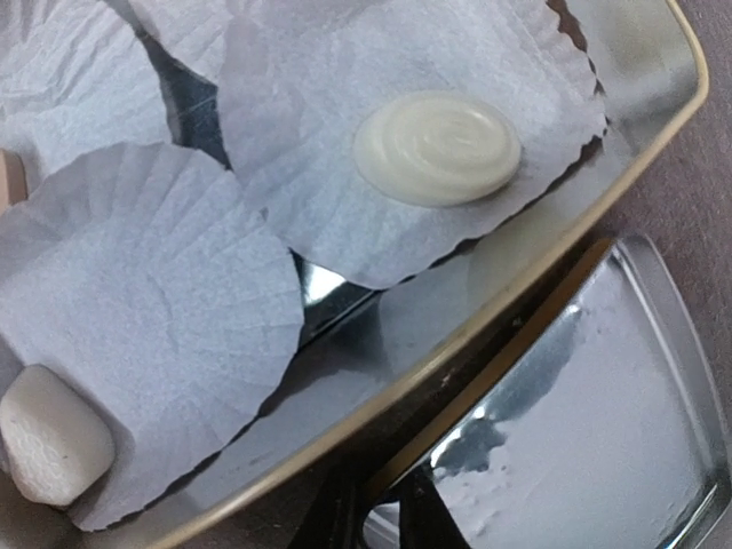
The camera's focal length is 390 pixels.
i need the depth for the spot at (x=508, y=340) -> 98 mm
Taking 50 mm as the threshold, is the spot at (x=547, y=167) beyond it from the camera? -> yes
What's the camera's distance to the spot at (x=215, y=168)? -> 73 mm
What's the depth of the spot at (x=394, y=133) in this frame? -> 78 mm
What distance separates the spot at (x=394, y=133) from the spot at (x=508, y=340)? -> 60 mm
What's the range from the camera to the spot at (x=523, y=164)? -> 97 mm
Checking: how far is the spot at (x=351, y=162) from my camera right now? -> 82 mm
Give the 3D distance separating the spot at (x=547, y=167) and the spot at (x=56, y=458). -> 145 mm
